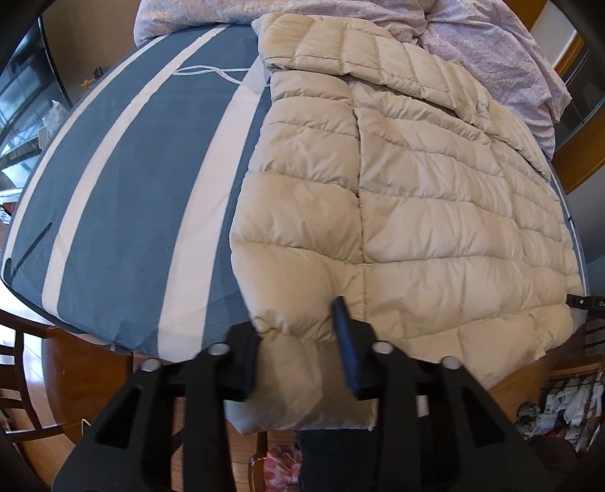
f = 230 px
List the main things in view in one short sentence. There is a beige quilted padded item, a blue and white striped surface, a pale patterned fabric, a wooden chair and black gripper fingers.
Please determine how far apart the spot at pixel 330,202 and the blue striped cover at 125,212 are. Approximately 5.9 inches.
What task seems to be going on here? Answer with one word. Folding
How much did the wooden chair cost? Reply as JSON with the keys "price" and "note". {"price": null, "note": "The price can't be told from the photo."}
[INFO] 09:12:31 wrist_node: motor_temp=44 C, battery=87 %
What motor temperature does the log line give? 44 C
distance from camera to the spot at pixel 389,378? Approximately 2.4 inches.
